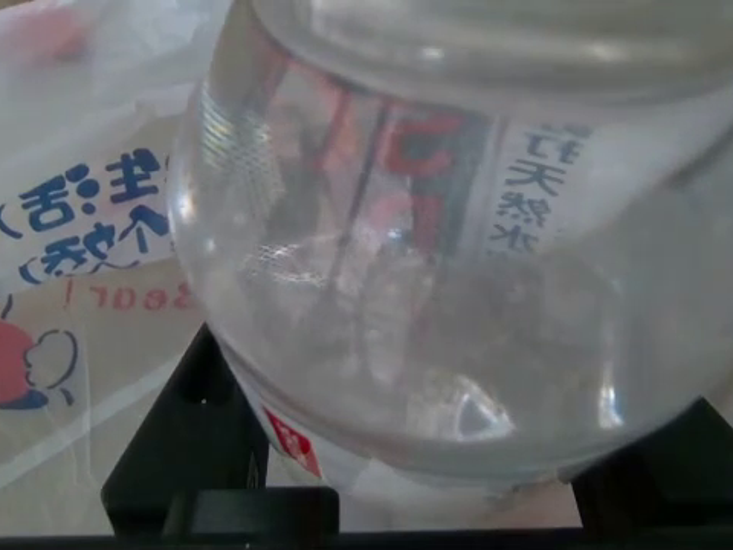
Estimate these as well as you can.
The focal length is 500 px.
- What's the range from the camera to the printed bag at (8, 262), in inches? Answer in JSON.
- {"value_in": 8.0}
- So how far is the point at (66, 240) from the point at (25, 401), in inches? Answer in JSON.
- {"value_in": 2.7}
